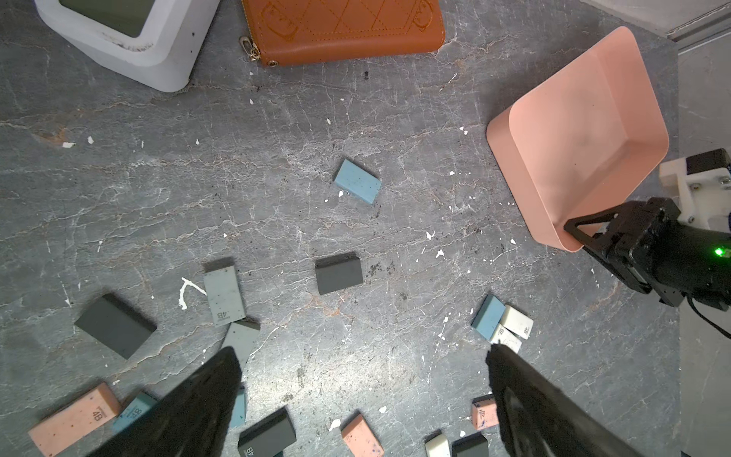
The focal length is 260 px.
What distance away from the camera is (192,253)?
0.712 ft

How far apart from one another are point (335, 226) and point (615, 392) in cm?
49.1

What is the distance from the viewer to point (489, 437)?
31.1 centimetres

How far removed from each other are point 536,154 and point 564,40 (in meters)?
0.169

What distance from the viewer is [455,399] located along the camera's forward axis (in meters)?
0.296

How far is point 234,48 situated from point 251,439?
32.2 centimetres

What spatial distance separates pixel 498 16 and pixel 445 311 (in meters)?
0.350

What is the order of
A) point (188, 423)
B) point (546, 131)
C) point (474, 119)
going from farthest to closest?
1. point (546, 131)
2. point (474, 119)
3. point (188, 423)

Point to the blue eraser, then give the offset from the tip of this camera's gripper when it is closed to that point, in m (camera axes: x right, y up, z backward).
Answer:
(357,186), offset (-0.007, 0.081, -0.157)

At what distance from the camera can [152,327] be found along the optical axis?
0.205m

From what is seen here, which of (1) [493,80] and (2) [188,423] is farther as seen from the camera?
(1) [493,80]

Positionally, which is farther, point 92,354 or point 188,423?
point 92,354

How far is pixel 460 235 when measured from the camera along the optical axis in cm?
29.8

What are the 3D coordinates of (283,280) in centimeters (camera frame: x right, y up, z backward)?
(-7.5, -5.4, -24.0)

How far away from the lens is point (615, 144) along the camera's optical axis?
0.384 meters

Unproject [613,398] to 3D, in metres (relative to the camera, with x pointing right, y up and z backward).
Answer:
(0.375, -0.253, -0.384)

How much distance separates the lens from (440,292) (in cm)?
28.9

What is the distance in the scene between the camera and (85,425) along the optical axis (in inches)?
7.36
